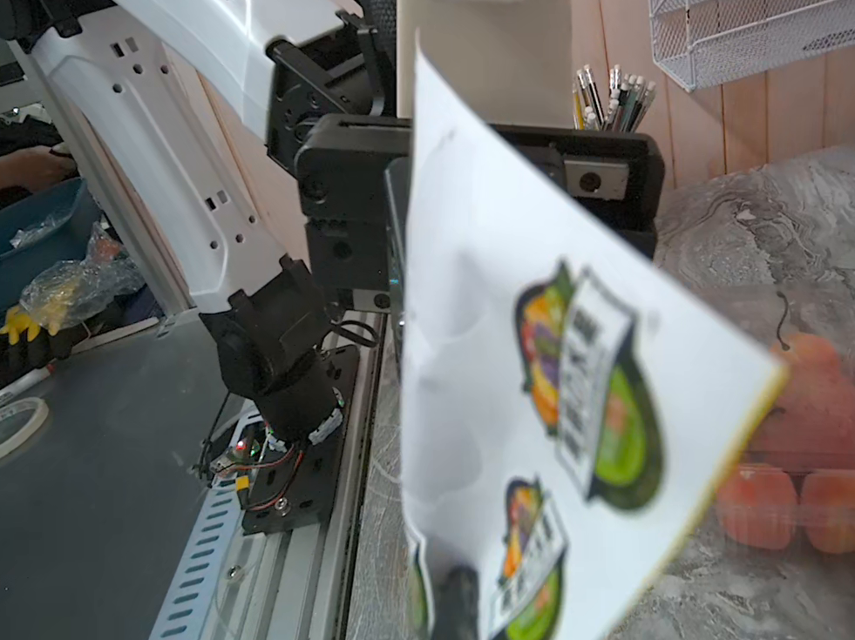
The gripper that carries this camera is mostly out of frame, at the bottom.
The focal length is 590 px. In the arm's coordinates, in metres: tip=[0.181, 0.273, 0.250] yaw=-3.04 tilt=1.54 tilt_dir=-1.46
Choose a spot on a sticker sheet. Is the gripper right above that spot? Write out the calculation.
Sticker sheet: at (583, 393)
Spot straight below the gripper: (487, 601)
Gap right in the image ≈ 0.022 m
Gap up in the image ≈ -0.012 m, ignoring height (the point only appears above the landing spot because of the viewpoint)
Image right, in the arm's axes = (cos(yaw), sin(yaw)) = (cos(-3.04), sin(-3.04)) = (-0.995, -0.101)
Image up, in the arm's axes = (-sin(yaw), cos(yaw)) = (0.101, -0.995)
Move = gap right × image right + gap up × image up = 0.022 × (-0.995, -0.101) + (-0.012) × (0.101, -0.995) = (-0.023, 0.010) m
Goal = tip + move = (0.181, 0.273) + (-0.023, 0.010) = (0.158, 0.283) m
Distance to move = √((-0.023)² + 0.010²) = 0.025 m
Lined up (within 0.02 m)? 0.025 ≥ 0.02, so no
